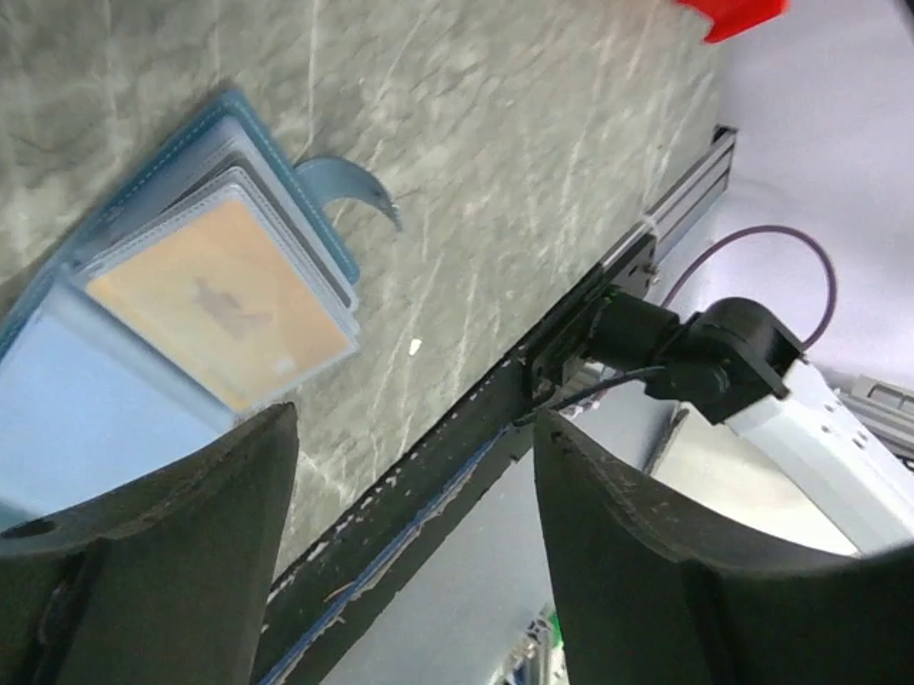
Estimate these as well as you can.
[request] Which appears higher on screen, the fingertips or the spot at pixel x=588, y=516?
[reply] the fingertips
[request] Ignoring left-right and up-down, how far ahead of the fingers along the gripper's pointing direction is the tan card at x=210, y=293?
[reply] 2.4 inches
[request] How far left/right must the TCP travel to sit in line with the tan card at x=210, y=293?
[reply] 2.8 inches left
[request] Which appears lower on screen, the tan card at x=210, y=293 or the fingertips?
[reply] the fingertips
